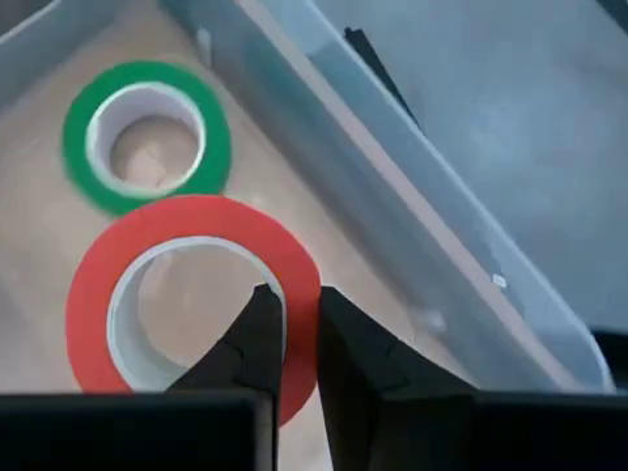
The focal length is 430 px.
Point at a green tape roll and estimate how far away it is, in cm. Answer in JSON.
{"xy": [143, 89], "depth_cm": 15.4}
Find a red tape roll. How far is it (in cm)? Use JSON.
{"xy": [186, 216], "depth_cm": 10.0}
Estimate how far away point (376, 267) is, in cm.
18.1
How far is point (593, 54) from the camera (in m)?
0.208
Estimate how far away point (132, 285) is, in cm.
11.0
